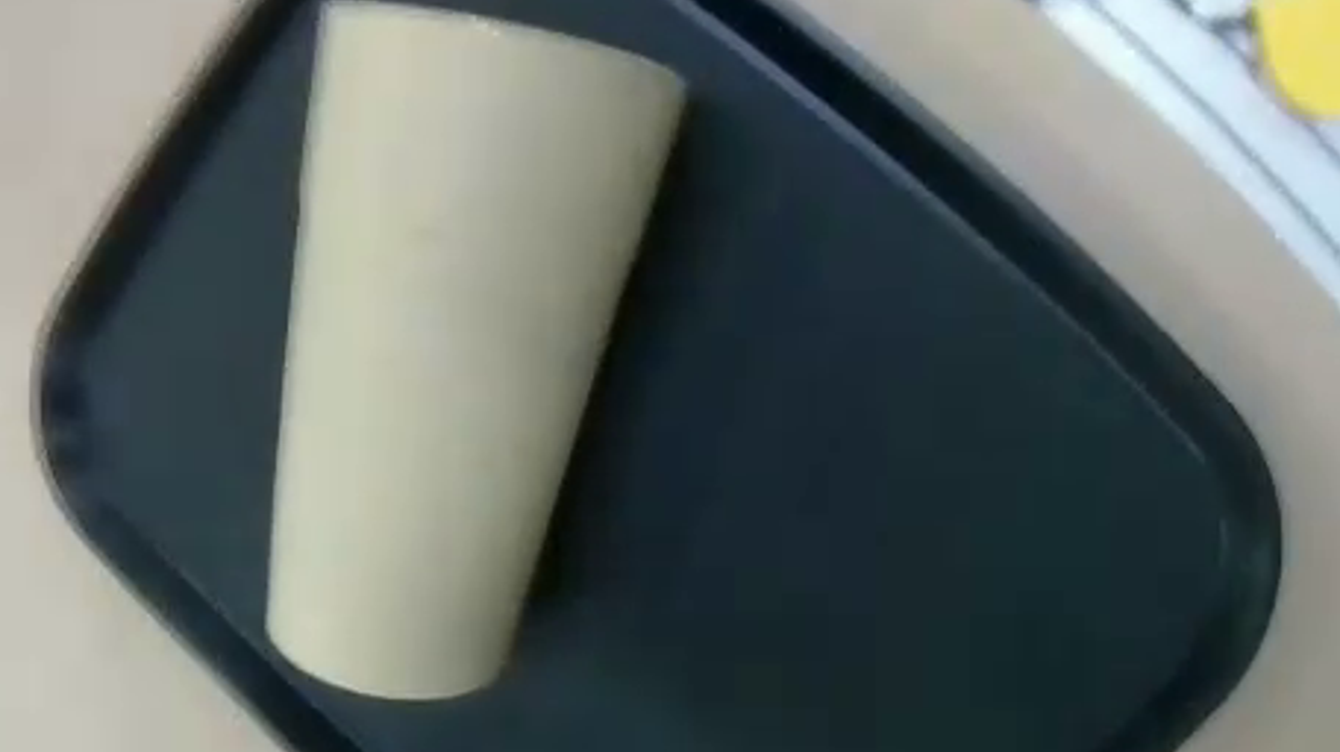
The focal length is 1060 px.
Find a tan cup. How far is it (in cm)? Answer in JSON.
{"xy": [483, 157], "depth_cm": 20.8}
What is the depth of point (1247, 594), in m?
0.240
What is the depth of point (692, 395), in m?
0.282
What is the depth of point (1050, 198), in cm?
24.4
